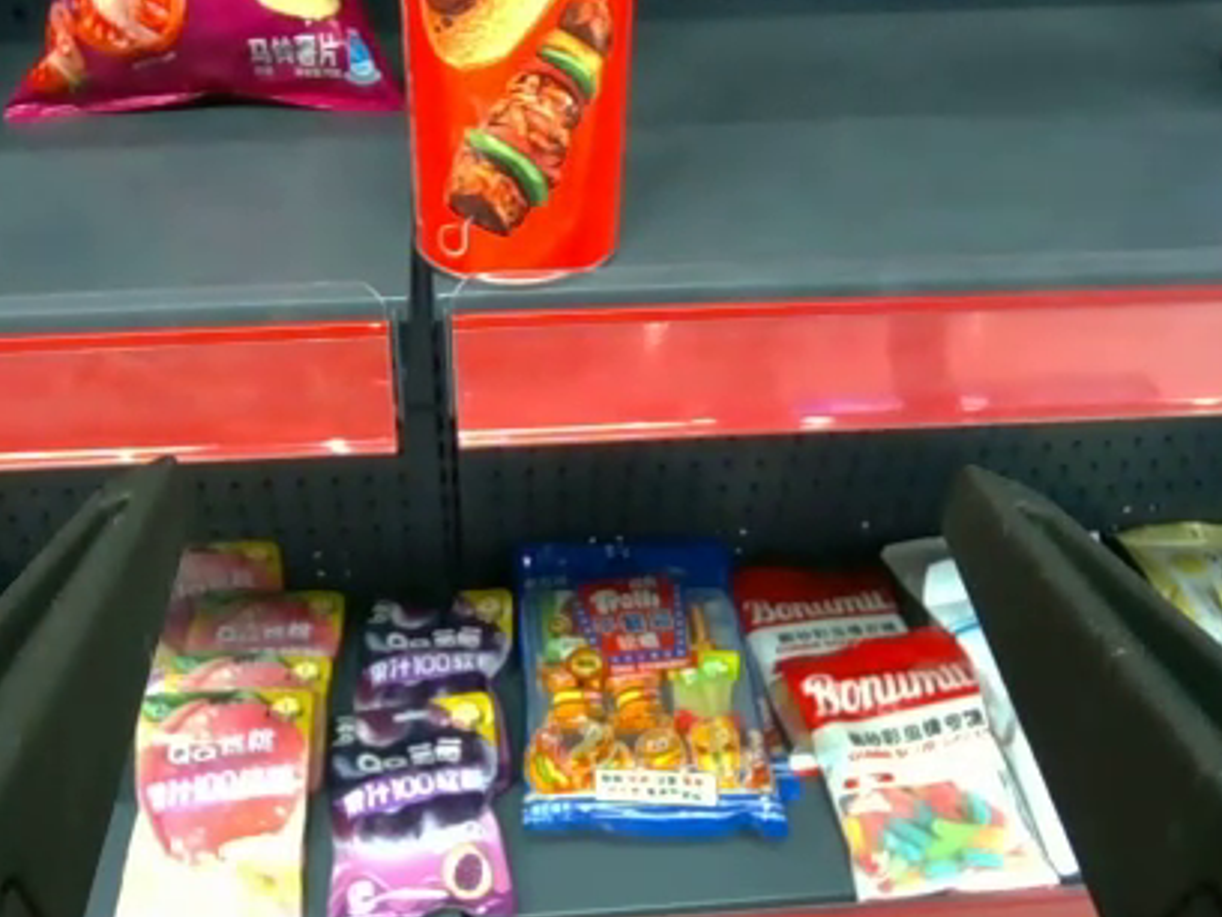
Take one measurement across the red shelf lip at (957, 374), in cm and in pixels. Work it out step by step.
Physical span ≈ 3.8 cm
Edge pixels: (954, 297), (959, 423)
Span in pixels = sqrt((959 - 954)^2 + (423 - 297)^2) = 126 px
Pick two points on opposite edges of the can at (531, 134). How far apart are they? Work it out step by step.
Physical span ≈ 6.1 cm
Edge pixels: (411, 134), (624, 134)
Span in pixels = 624 - 411 = 213 px
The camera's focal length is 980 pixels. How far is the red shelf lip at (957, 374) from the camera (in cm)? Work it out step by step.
Depth = focal length * physical span / span in pixels = 980 * 3.8 / 126 = 29.6 cm
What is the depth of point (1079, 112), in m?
0.41
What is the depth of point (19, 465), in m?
0.30
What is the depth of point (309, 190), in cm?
35.4
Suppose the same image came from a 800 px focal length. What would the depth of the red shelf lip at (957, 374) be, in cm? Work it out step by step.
Depth = focal length * physical span / span in pixels = 800 * 3.8 / 126 = 24.1 cm
